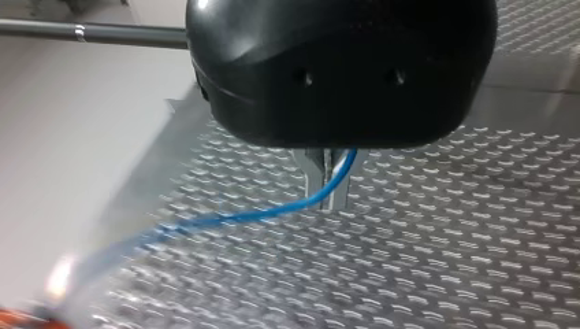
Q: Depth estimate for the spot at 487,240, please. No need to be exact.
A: Looks like 31cm.
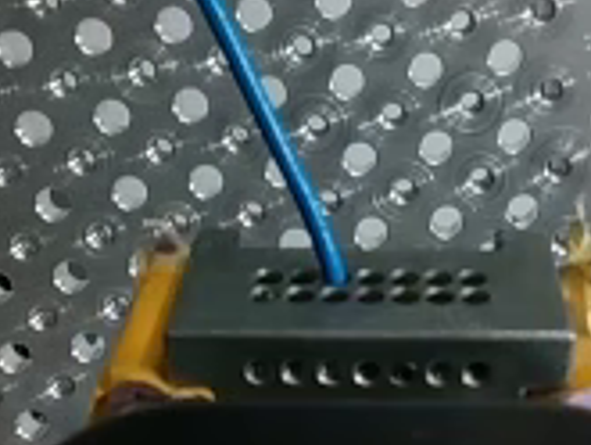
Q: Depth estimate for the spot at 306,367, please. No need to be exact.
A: Looks like 12cm.
